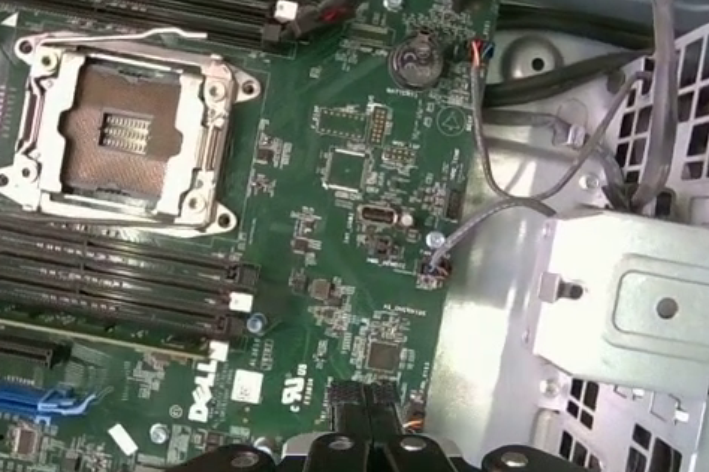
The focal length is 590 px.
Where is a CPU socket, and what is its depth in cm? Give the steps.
Pixel: (124, 118)
Endpoints: (25, 108), (225, 144)
Size in the image = √((225 - 25)² + (144 - 108)²) = 203 px
Real size ≈ 8.3 cm
Depth = focal length · real size / size in the image = 590 · 8.3 / 203 = 24.1 cm
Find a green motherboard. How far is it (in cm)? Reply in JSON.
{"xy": [334, 141], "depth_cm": 24.7}
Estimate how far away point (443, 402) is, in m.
0.264
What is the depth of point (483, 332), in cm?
26.4
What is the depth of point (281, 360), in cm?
24.8
